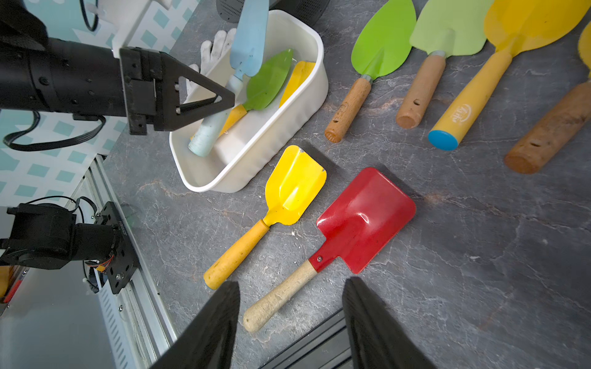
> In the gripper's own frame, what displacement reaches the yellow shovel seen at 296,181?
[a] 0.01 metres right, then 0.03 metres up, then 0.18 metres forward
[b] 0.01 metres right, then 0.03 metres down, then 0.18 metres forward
[b]
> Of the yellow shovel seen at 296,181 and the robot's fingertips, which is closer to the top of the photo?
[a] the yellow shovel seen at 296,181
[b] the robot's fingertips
[a]
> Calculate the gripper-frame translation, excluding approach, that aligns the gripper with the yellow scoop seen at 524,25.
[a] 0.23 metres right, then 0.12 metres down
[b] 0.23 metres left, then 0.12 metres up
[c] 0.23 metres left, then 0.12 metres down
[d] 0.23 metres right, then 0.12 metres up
[d]
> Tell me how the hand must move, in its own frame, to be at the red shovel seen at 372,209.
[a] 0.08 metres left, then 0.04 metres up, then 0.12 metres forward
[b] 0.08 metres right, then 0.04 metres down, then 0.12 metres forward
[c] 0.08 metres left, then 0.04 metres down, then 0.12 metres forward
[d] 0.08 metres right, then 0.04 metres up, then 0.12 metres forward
[b]
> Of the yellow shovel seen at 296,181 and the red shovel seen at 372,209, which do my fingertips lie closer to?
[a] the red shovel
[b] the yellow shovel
[a]
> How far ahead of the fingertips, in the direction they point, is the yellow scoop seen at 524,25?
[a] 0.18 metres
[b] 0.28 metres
[a]
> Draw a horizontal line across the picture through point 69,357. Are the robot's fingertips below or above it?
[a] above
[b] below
[a]
